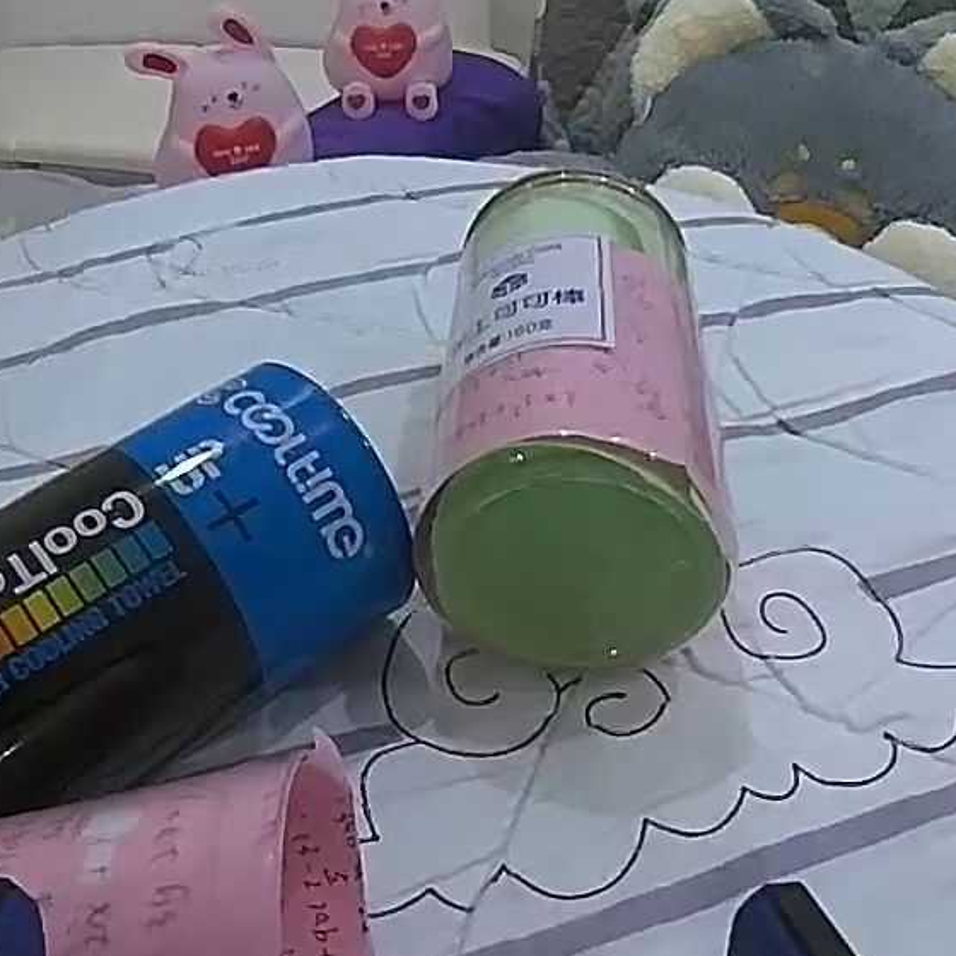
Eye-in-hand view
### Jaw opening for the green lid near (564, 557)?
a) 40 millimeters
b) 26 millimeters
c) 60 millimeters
c

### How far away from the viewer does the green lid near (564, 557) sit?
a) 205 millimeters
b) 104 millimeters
a

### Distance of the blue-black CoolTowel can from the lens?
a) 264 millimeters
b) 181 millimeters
b

